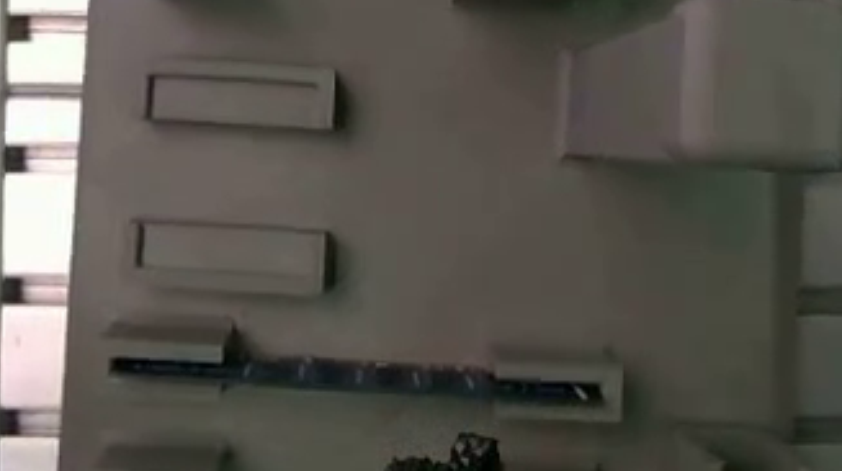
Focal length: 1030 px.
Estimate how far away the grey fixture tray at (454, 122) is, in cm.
30.8
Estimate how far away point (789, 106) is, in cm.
16.6
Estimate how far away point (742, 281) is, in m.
0.30
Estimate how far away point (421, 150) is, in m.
0.30
